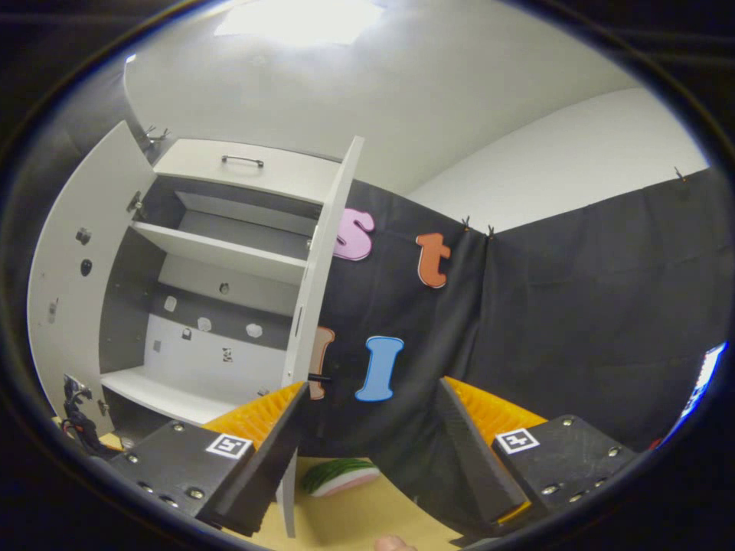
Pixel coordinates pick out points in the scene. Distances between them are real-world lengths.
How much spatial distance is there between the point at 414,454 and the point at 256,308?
921mm

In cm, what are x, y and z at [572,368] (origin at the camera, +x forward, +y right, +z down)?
(52.6, 65.4, 33.3)

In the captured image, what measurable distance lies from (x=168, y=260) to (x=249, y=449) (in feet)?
2.637

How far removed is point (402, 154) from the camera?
2.049 metres

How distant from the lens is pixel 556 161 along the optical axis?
38.30 inches

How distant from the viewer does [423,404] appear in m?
0.822

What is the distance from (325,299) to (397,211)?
1.722 ft

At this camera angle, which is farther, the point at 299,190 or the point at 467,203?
the point at 467,203

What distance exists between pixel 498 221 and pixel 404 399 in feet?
3.832

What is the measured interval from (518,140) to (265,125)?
7.023 feet

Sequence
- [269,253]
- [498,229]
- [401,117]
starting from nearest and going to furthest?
[269,253]
[498,229]
[401,117]

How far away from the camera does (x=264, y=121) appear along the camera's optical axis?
1.658 m

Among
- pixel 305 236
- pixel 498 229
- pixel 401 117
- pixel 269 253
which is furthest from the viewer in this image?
pixel 401 117

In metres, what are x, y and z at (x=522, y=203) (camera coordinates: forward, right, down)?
(1.133, 0.871, -0.470)

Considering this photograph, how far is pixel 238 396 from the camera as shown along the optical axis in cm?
58.3

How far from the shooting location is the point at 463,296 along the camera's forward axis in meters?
0.986

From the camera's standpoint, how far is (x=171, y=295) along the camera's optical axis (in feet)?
1.906

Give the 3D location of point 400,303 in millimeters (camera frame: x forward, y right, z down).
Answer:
(898, 123, 117)

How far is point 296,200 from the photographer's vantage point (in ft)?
1.693

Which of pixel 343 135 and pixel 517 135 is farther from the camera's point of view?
pixel 343 135

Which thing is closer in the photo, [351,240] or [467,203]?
[351,240]

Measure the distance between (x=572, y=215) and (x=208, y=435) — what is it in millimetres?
1190

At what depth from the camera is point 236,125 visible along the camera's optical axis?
167.4 centimetres
